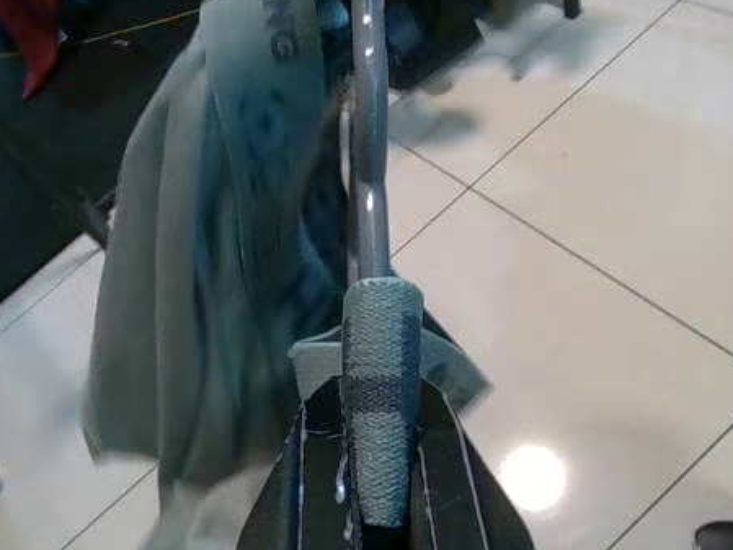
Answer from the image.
Input: What's the camera's distance to the spot at [621, 268]? Answer in centimeters.
Output: 91.6 cm
Input: Which is farther out, the spot at [673, 482] or the spot at [575, 48]?
Output: the spot at [575, 48]
Input: The spot at [343, 402] — depth? Answer in centimeters.
Output: 8.5 cm
Input: Which has more distance from the camera: the spot at [585, 102] or the spot at [608, 425]?
Output: the spot at [585, 102]
Input: How far back from the lens is the spot at [611, 131]? Answer in centimeters.
Output: 103.9 cm
Input: Based on this photo, what's the distance between the spot at [585, 102] and the spot at [621, 268]? Answer in centimeters.
Output: 31.7 cm
Input: If you stretched a string from the spot at [611, 131] straight to the spot at [343, 402], how long would it be? Answer in centimeters.
Output: 105.2 cm
